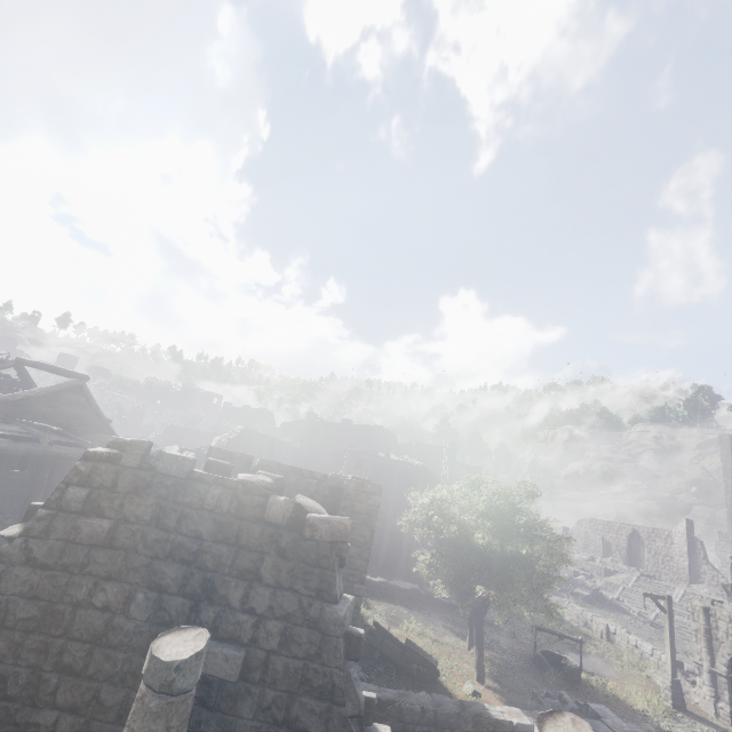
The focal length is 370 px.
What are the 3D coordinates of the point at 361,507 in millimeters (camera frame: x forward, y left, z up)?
(12117, 133, -4676)

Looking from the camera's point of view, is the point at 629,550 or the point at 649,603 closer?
the point at 649,603

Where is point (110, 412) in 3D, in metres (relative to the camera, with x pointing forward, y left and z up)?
(58.06, 40.55, -7.35)

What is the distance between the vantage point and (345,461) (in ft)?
105

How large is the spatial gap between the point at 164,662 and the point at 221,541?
2829 millimetres

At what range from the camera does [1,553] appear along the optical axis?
5715 mm

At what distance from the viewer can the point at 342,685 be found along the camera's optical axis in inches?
212

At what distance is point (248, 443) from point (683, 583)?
144 ft

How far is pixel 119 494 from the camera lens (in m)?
6.06

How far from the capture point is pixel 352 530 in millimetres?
11891

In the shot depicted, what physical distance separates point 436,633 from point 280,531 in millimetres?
19471

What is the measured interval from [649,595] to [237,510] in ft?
76.5

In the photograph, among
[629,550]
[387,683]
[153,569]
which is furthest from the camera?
[629,550]

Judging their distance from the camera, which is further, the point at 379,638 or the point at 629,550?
the point at 629,550

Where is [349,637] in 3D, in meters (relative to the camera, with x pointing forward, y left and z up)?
(5.91, 0.27, -4.39)

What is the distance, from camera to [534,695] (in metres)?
15.2

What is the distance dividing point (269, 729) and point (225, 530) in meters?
2.75

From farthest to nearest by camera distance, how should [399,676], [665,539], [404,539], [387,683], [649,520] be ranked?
1. [649,520]
2. [665,539]
3. [404,539]
4. [399,676]
5. [387,683]

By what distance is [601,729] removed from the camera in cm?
1145

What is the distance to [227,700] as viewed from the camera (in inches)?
208

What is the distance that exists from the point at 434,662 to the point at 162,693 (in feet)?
54.8

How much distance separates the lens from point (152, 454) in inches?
249

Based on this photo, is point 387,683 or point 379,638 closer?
point 387,683
